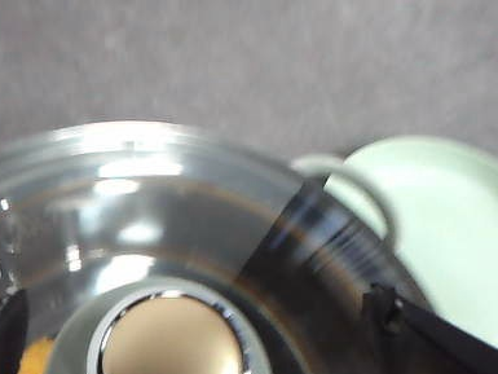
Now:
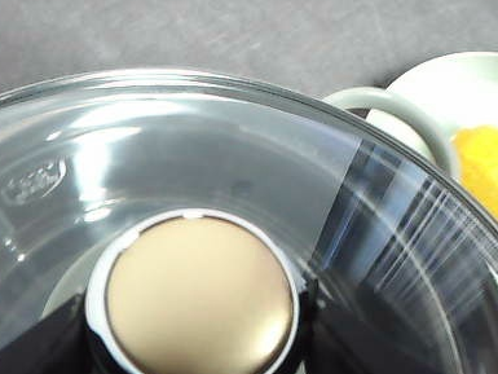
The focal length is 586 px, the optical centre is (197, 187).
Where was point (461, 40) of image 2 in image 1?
[400, 131]
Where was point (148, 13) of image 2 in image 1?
[126, 95]
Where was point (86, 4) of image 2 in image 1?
[70, 85]
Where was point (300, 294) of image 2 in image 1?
on the gripper
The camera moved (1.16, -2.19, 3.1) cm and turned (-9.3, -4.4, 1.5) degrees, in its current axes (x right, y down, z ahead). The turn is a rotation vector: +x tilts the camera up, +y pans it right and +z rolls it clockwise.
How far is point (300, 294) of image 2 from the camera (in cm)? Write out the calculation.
Same point in image 1: it moves with the camera, so can't triangulate
Estimated depth: about 12.4 cm
